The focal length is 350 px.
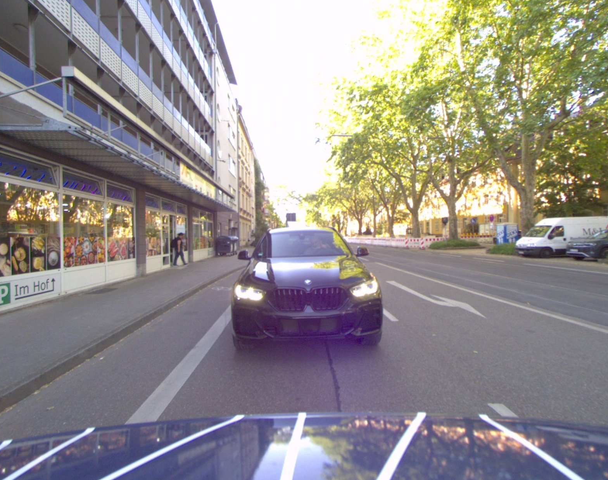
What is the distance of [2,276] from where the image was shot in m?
6.30

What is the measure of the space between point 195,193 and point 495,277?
11270 mm

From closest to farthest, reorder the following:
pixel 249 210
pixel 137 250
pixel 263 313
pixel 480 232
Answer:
pixel 263 313, pixel 137 250, pixel 480 232, pixel 249 210

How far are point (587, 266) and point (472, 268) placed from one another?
591cm

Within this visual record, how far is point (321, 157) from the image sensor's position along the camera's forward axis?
78.5 m

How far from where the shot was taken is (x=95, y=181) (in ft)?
30.7

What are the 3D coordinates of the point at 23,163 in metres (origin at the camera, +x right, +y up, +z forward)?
(-5.69, 1.54, 7.11)

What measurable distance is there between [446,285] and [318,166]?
63655 millimetres

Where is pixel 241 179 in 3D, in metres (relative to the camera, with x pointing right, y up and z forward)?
(-7.00, 6.76, 39.12)

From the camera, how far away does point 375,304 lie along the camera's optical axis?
4.48 metres

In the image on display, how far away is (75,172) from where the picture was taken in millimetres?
8315

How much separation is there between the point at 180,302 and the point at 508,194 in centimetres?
4585

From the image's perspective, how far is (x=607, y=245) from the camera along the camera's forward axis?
17179 millimetres

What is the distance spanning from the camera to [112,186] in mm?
10282

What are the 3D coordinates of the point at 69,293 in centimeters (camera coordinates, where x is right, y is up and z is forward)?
(-546, -125, 823)

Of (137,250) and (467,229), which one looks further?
(467,229)

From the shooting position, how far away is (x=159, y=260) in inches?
553

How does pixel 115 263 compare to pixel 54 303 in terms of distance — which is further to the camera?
pixel 115 263

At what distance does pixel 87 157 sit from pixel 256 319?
5731mm

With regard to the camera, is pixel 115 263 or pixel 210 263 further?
pixel 210 263

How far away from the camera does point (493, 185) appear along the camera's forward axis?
1855 inches

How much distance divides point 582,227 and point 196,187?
69.3 ft

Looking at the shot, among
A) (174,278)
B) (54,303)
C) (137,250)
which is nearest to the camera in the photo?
(54,303)
